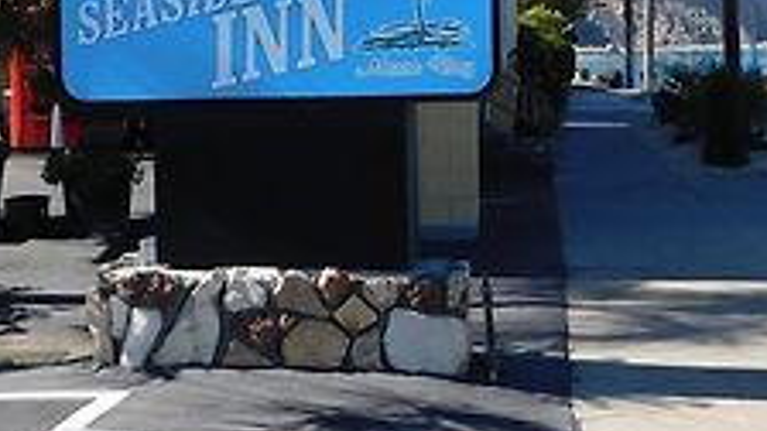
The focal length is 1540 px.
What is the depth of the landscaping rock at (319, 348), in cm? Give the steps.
Edge pixels: (281, 344), (349, 344)
True size: about 35.1 cm
Size in the image = 349 - 281 = 68 px
Depth = focal length * true size / size in the image = 1540 * 35.1 / 68 = 794.9 cm
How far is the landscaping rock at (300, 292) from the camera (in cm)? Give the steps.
Edge pixels: (273, 303), (324, 303)
True size: about 26.0 cm
Size in the image = 324 - 273 = 51 px
Depth = focal length * true size / size in the image = 1540 * 26.0 / 51 = 785.1 cm
